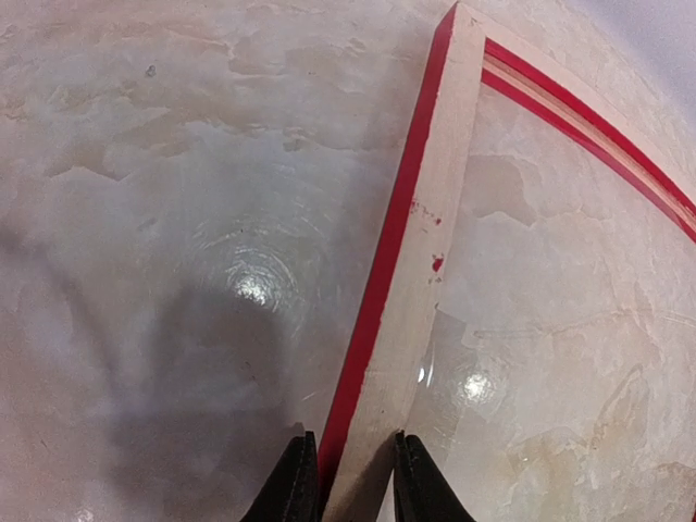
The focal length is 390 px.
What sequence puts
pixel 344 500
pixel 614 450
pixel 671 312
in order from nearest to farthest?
pixel 344 500
pixel 614 450
pixel 671 312

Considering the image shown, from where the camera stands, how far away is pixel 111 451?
3.46 inches

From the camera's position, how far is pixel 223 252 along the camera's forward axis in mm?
108

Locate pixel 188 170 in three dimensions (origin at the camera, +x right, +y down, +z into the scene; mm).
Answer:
(-49, -28, 109)

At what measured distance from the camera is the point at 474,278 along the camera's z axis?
130mm

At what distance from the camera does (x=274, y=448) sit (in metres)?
0.102

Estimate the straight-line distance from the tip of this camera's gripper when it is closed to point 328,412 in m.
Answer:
0.017

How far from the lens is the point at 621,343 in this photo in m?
0.150

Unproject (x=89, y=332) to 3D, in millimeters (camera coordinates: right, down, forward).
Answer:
(-75, 20, 93)

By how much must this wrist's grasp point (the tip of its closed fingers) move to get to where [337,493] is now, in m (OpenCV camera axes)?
(-0.004, 0.012, -0.003)

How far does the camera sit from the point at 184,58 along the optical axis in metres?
0.114

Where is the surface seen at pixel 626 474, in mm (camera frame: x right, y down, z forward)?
(145, 111, 142)

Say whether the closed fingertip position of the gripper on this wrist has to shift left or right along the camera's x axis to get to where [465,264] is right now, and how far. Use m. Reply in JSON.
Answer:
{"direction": "right", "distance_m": 0.040}

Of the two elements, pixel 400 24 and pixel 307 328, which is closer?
pixel 307 328

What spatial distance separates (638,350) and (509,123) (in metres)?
0.132

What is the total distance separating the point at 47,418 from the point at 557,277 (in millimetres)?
190

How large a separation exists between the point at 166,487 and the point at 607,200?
220 mm

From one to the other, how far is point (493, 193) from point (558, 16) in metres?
0.160

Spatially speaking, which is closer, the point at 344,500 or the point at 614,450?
the point at 344,500

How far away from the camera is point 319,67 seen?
128 millimetres

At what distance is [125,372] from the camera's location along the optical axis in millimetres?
94

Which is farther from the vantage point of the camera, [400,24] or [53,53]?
[400,24]

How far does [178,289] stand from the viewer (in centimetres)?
10.3

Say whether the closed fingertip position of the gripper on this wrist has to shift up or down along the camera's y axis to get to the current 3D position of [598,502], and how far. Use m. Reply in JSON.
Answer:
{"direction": "down", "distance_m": 0.067}

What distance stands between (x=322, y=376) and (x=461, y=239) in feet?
0.219

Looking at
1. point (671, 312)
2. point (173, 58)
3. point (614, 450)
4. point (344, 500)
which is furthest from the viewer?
point (671, 312)
